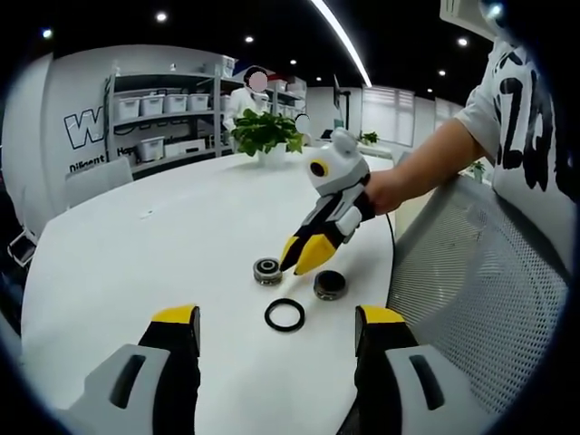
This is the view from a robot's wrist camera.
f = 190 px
Input: distance camera the spot at x=344, y=99
Output: 435.8 centimeters or so.
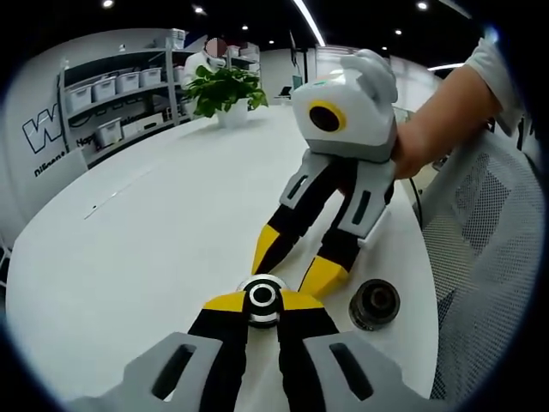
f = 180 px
Input: distance camera the spot at x=199, y=300
Output: 13.3 centimeters or so.
